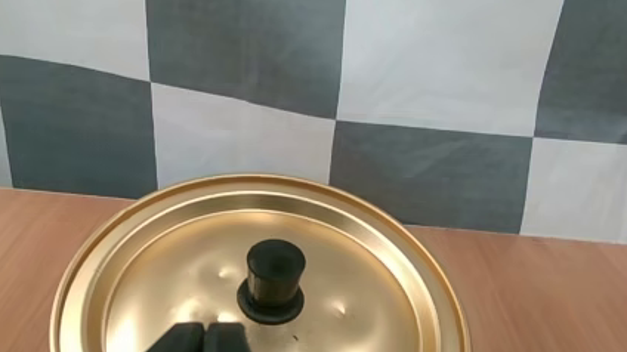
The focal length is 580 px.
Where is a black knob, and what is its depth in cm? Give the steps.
Location: (268, 296)
Edges: (268, 323), (274, 239)
Apparent span = √((274 − 268)² + (323 − 239)²) = 84 px
Physical span ≈ 3.3 cm
Depth = focal length × physical span ÷ apparent span = 580 × 3.3 ÷ 84 = 22.8 cm
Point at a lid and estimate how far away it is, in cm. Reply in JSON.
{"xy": [346, 308], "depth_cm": 24.1}
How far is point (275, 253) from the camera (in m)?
0.222
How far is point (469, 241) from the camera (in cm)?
44.5
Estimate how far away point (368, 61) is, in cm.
43.1
